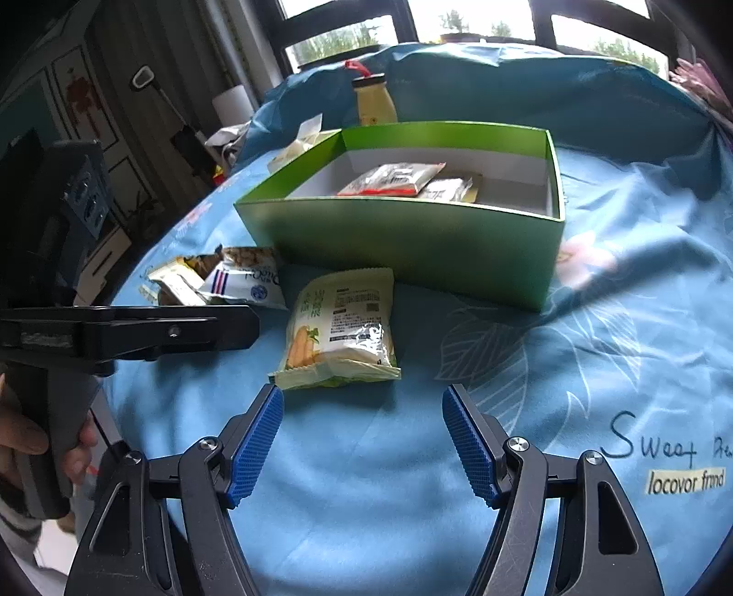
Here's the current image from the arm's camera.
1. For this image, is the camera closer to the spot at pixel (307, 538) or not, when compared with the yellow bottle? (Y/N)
Y
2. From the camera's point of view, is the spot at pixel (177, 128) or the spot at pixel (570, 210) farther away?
the spot at pixel (177, 128)
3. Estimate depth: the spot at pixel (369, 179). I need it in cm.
roughly 21.8 cm
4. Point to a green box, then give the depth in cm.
(403, 239), 17.9 cm
